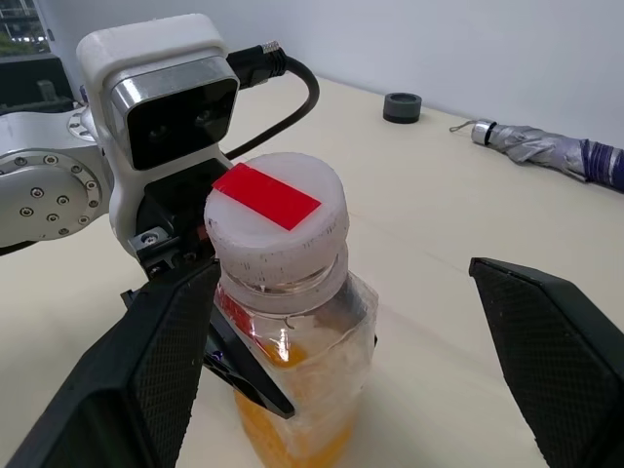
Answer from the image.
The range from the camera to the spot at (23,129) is 0.196 m.
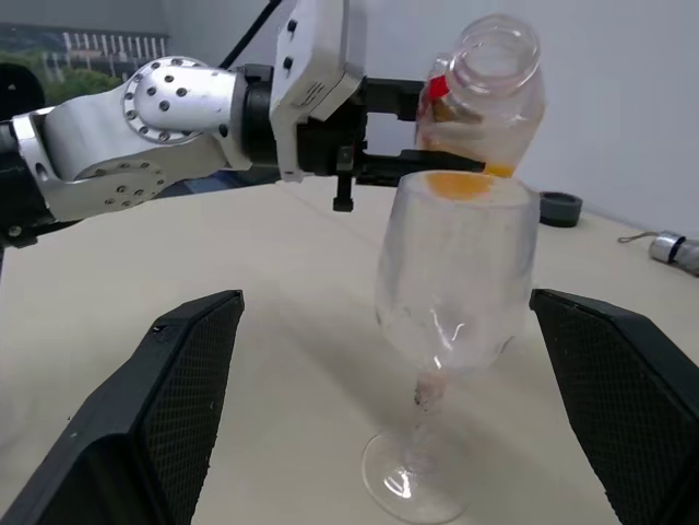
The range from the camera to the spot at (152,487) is 0.061 m.
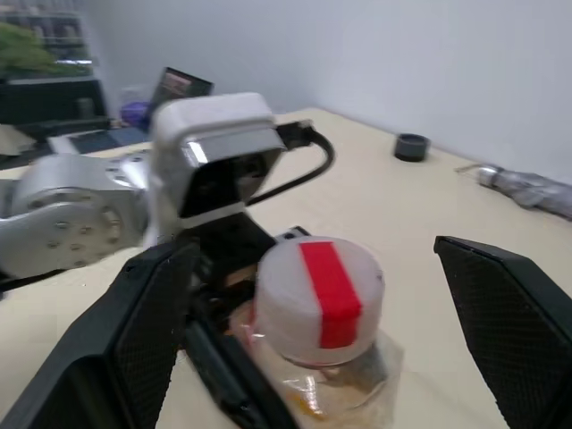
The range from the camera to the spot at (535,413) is 0.064 m.
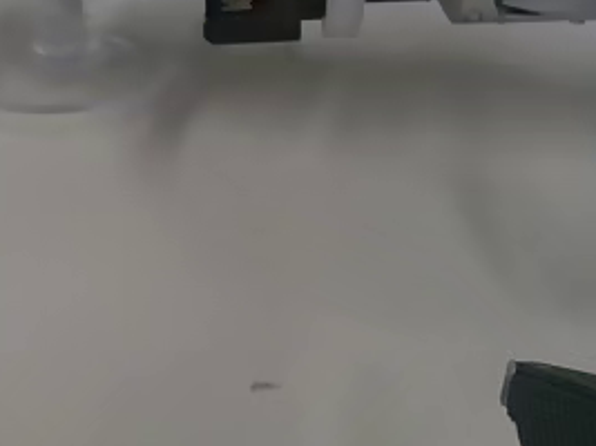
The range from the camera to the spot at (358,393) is 0.195 m.
